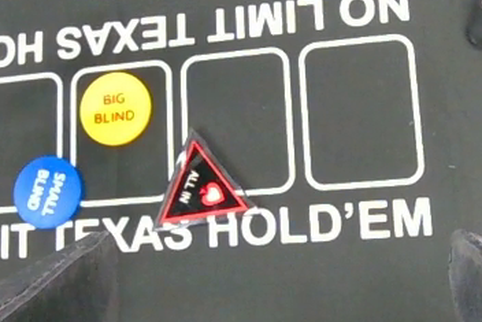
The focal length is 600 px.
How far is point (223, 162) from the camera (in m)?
0.380
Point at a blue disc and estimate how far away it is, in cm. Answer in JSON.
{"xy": [49, 187], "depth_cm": 39.4}
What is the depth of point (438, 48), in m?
0.368
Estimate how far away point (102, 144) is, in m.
0.396
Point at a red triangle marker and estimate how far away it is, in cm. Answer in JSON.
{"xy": [203, 196], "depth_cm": 37.2}
